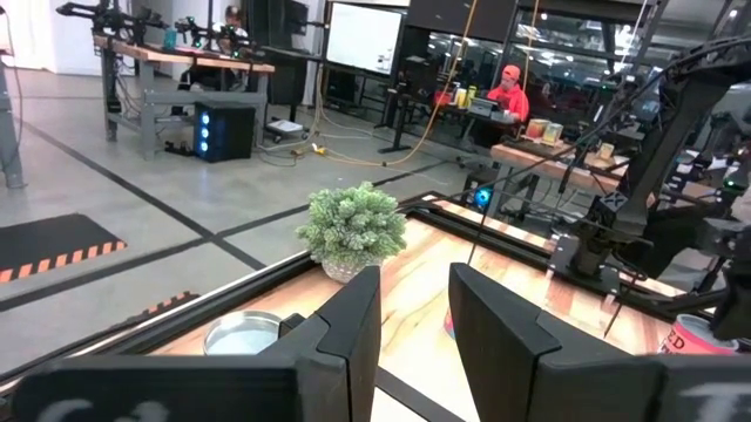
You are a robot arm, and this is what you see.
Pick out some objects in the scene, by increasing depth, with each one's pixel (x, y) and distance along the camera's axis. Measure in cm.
- wooden workbench: [417, 348]; 47.0 cm
- green potted plant: [350, 230]; 51.2 cm
- wooden workbench: [581, 178]; 165.4 cm
- black floor mat: [38, 246]; 190.9 cm
- black computer tower: [223, 130]; 351.4 cm
- whiteboard screen: [359, 38]; 358.0 cm

